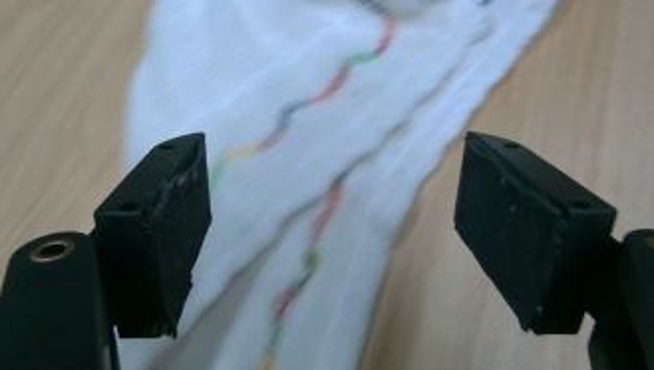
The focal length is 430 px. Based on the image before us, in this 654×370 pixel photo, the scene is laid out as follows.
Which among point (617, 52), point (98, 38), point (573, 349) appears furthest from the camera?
point (98, 38)

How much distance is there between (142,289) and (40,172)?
13.4cm

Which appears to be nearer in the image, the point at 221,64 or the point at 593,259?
the point at 593,259

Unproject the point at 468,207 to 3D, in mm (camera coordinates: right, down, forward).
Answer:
(32, 5, 100)

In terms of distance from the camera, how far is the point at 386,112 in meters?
0.17

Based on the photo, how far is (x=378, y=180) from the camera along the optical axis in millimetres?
159

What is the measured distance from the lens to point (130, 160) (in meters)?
0.17

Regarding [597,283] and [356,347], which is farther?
[356,347]

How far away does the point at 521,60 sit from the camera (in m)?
0.18

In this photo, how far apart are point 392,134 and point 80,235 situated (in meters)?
0.12

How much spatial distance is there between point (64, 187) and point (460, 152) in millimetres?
156

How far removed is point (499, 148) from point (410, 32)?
11.0 centimetres

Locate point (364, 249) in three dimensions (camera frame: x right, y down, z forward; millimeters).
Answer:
(13, 22, 148)

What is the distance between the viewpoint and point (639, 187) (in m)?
0.15

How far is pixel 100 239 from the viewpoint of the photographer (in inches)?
2.77

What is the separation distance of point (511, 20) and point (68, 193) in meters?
0.20

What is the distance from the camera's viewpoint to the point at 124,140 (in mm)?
175

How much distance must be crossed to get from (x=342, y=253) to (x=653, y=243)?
0.299 feet

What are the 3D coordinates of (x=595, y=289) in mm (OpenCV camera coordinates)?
(46, 18, 76)

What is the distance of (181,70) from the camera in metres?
0.19

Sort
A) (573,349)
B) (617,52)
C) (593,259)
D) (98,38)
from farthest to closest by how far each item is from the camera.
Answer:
(98,38), (617,52), (573,349), (593,259)

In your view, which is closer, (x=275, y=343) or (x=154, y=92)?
(x=275, y=343)

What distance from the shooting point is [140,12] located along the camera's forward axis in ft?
0.68
